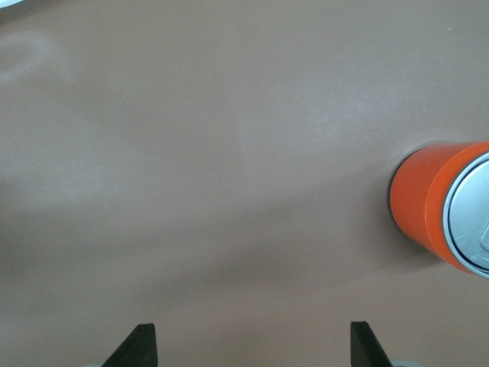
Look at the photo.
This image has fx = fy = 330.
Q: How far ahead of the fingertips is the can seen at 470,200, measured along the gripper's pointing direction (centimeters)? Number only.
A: 24
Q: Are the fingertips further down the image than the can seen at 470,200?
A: yes
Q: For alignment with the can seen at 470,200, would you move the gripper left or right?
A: right
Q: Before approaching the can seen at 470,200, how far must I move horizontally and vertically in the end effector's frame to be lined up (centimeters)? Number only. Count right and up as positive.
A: 25, 4
